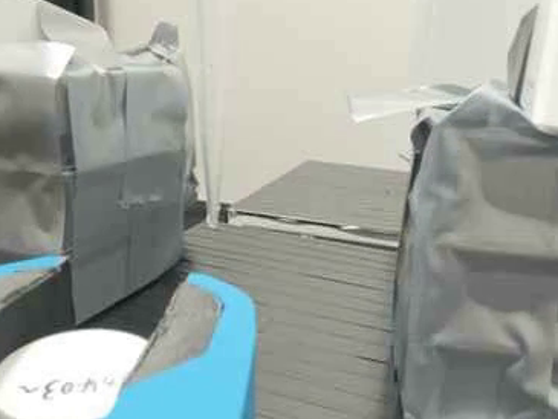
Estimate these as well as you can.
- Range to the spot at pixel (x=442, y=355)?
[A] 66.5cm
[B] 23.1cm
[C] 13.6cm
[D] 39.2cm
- [B] 23.1cm
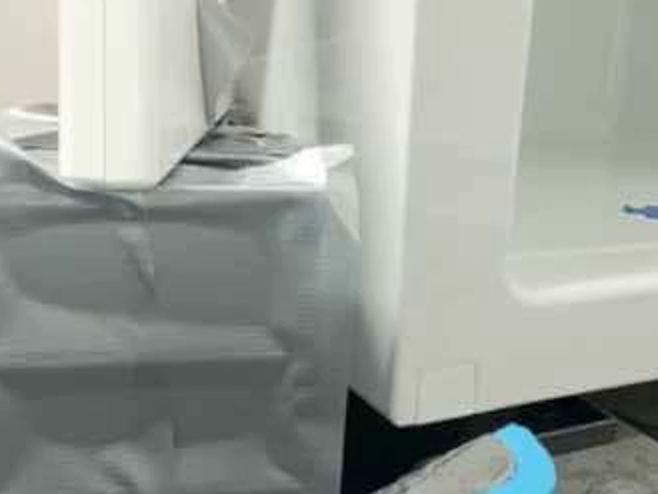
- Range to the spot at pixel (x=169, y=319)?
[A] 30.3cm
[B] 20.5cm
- [B] 20.5cm
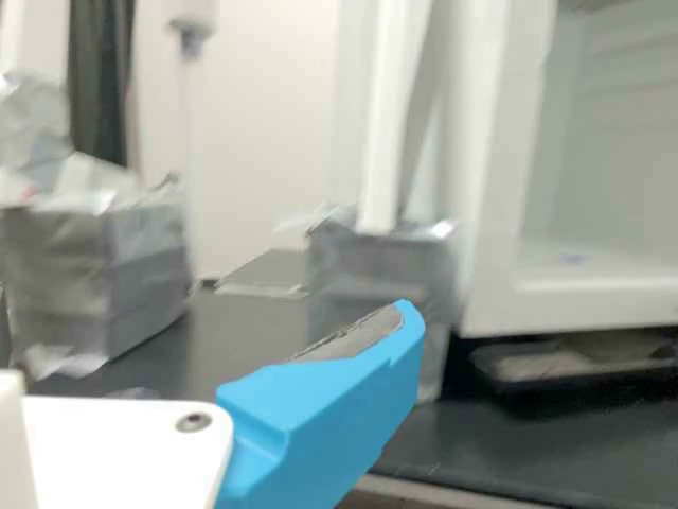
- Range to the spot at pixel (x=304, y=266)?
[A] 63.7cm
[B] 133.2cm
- [A] 63.7cm
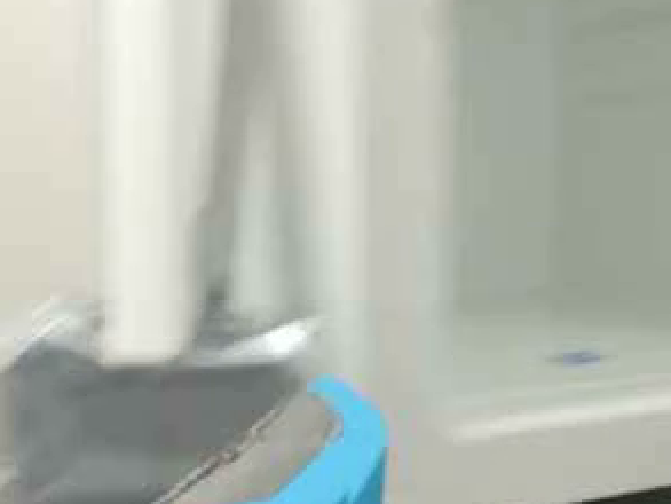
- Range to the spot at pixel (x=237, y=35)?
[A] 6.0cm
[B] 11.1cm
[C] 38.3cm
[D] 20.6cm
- [C] 38.3cm
